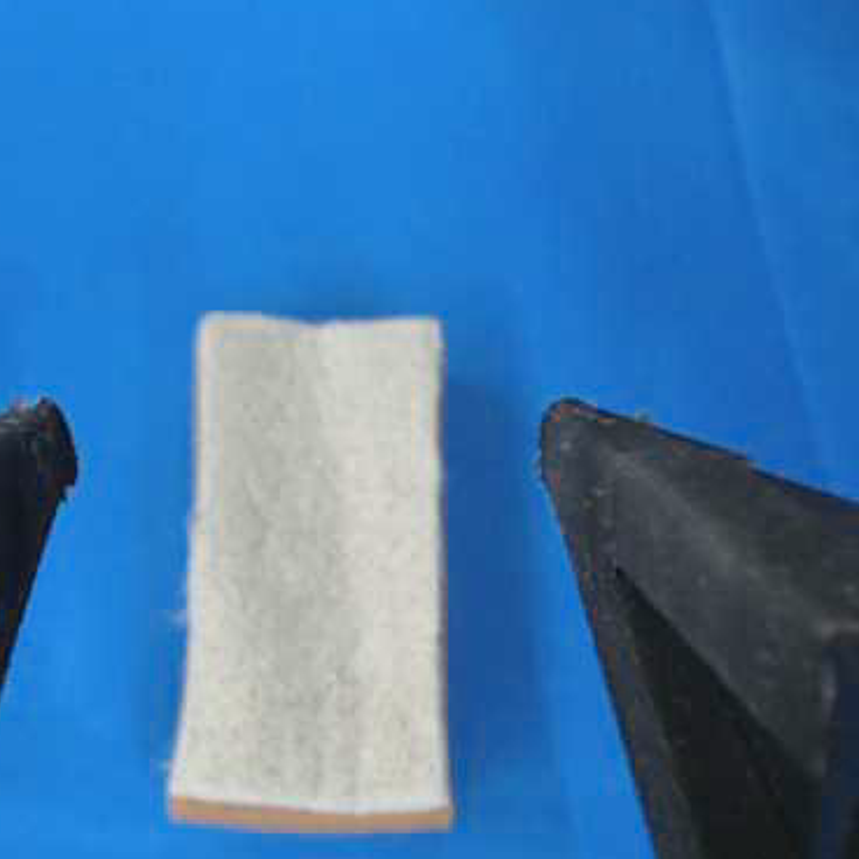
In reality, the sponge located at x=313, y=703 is 5 centimetres wide.
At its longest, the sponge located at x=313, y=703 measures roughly 11 centimetres.
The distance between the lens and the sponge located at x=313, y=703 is 31 centimetres.
